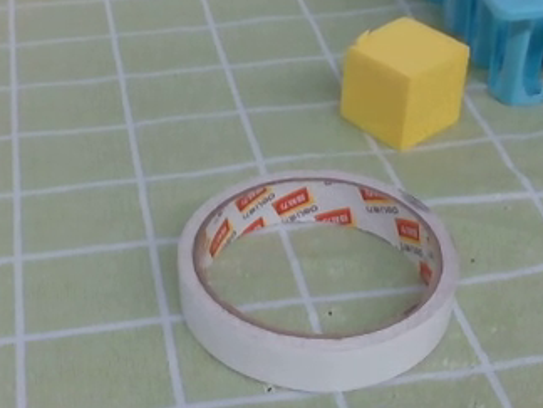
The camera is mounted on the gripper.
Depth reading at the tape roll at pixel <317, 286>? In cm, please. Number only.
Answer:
35.3
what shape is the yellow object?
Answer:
It's roughly a cube.
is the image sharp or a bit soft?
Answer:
It's a bit soft, with fine details slightly blurred.
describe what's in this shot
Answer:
A roll of white tape and a yellow block sit on a green surface with a white grid pattern, with part of a blue plastic object at the top right.
